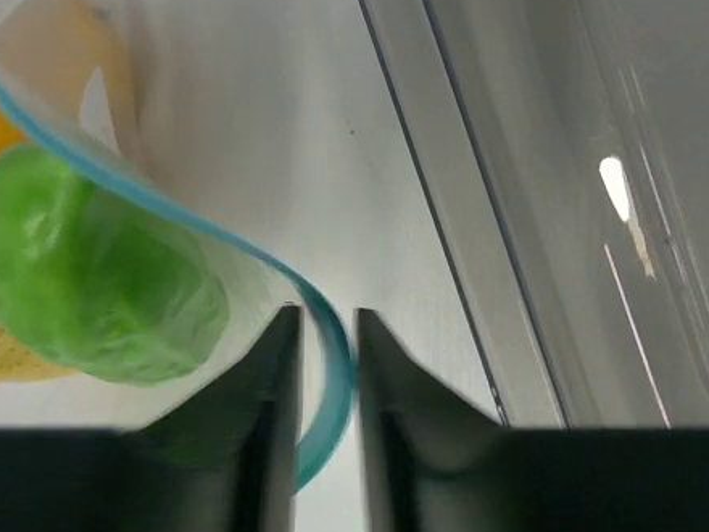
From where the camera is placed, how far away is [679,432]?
0.116 feet

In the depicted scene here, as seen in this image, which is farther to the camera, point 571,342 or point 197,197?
point 197,197

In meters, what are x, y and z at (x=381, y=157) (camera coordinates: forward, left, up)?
(0.257, -0.011, 0.044)

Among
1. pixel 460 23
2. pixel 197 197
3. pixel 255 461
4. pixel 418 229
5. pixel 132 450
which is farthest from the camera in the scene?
pixel 197 197

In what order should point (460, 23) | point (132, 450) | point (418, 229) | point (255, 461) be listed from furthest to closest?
1. point (418, 229)
2. point (460, 23)
3. point (255, 461)
4. point (132, 450)

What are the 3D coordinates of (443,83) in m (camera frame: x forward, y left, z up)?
(0.245, -0.035, 0.071)

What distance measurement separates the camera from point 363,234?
26.5 centimetres

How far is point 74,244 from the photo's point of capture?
15.2 centimetres

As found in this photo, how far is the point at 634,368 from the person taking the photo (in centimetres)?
24.7

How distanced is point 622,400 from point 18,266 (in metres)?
0.217

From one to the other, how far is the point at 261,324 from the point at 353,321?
4.1 cm

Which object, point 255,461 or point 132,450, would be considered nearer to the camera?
point 132,450

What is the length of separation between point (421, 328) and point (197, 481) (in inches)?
8.95

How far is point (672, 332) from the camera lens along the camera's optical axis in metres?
0.240

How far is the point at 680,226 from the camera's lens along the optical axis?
0.761ft

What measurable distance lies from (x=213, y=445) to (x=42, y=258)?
0.098 meters

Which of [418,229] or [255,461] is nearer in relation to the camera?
[255,461]

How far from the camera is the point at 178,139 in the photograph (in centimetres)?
28.0

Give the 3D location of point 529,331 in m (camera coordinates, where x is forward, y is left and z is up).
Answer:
(0.255, -0.069, -0.026)

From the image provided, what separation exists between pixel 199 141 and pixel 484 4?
0.133 meters

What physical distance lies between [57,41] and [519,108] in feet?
0.674

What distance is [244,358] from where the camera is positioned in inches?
4.31

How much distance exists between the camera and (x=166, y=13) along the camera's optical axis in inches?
10.62
